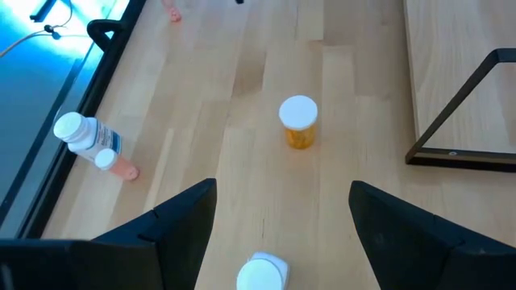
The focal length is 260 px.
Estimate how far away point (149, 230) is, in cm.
6.4
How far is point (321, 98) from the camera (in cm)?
38.8
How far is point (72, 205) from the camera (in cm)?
38.0
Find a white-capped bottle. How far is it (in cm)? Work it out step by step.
Position in the image: (262, 272)
Edge pixels: (239, 271), (288, 271)
Size in the image = 288 - 239 = 49 px
Physical size: about 4.6 cm
Depth = focal length * physical size / size in the image = 260 * 4.6 / 49 = 24.4 cm
